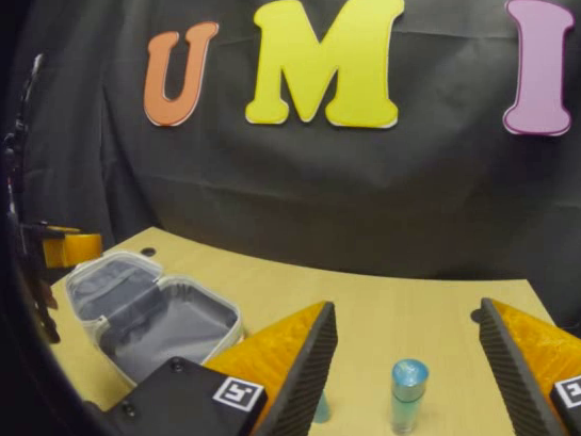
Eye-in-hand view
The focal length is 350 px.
> Next, the distance between the bottle at (407, 394) and the point at (321, 246).
55.4 cm
> Distance of the point at (278, 106) relative to the point at (205, 329)?
55.6 cm
> Find the difference in distance from the camera, the point at (555, 28) versus the bottle at (407, 394).
15.5 cm
> Which is nearer to us in this shot, the point at (288, 197) or the point at (205, 329)?
the point at (205, 329)
